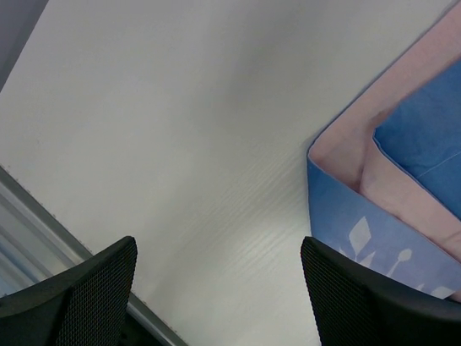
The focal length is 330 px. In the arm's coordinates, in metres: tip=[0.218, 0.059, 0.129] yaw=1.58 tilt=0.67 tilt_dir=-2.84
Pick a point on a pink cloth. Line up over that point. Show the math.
Pink cloth: at (345, 151)
Spot straight below the gripper: (253, 193)
Gap right in the image ≈ 0.066 m
Gap up in the image ≈ 0.033 m
Image right, in the arm's axes = (cos(yaw), sin(yaw)) = (cos(1.58), sin(1.58)) = (-0.009, 1.000)
Image up, in the arm's axes = (-sin(yaw), cos(yaw)) = (-1.000, -0.009)
Move = gap right × image right + gap up × image up = 0.066 × (-0.009, 1.000) + 0.033 × (-1.000, -0.009) = (-0.034, 0.066) m
Target = tip + move = (0.218, 0.059) + (-0.034, 0.066) = (0.184, 0.125) m
Length of the move = √((-0.034)² + 0.066²) = 0.074 m
Lined up before the move (within 0.02 m)? 0.074 ≥ 0.02, so no
